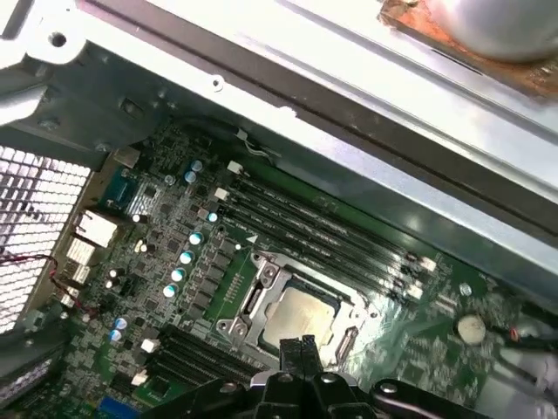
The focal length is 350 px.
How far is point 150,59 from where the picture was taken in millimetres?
102

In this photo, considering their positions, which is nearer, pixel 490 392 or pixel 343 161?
pixel 343 161

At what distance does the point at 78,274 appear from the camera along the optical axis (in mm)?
234

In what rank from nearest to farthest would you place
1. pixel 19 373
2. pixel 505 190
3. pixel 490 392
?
pixel 505 190, pixel 19 373, pixel 490 392

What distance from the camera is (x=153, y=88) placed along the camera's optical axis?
16.7 cm

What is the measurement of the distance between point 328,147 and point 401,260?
170 millimetres

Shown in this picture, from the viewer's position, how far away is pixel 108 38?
0.335 ft

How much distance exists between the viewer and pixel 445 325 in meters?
0.250

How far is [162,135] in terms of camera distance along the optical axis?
0.250m

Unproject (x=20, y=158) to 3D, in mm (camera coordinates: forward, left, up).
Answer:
(156, 117, 25)

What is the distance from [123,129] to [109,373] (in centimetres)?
17.8

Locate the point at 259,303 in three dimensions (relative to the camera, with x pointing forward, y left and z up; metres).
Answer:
(0.243, 0.012, -0.063)

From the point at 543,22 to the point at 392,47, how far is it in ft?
0.315

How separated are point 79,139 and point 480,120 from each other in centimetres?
27.8

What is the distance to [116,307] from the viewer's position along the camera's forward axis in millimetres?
249

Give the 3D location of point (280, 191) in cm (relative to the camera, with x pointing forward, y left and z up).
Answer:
(24.8, -0.2, 1.5)

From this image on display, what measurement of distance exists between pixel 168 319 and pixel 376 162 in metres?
0.204

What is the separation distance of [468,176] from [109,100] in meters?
0.145

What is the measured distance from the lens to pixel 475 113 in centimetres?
26.9

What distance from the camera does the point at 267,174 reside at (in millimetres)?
248

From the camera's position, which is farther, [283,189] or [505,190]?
[283,189]

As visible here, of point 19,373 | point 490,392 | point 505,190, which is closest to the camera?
point 505,190

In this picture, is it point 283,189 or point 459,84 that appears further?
point 459,84
